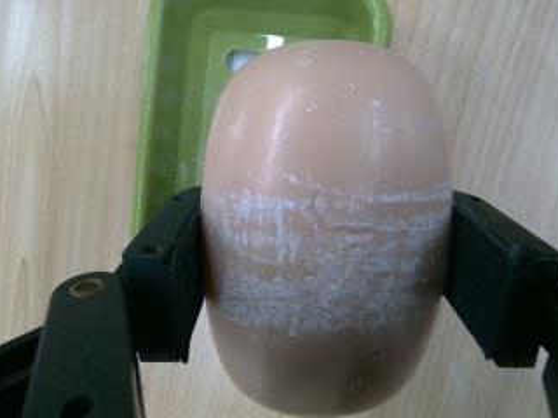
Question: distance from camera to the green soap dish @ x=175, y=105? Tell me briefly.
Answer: That's 15.9 cm.

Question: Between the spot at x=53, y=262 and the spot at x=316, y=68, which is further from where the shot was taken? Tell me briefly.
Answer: The more distant is the spot at x=53, y=262.

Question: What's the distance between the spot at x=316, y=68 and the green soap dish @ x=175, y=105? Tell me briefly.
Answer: Somewhere around 10.5 cm.

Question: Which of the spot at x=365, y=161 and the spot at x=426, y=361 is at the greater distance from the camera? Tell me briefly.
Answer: The spot at x=426, y=361 is the farther one.

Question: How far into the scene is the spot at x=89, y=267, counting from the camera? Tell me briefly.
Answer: 20.0 cm or so.

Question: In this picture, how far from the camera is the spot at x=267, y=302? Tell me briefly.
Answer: Looks like 6.9 cm.

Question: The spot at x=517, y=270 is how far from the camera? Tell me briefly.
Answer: I'd estimate 6.2 cm.

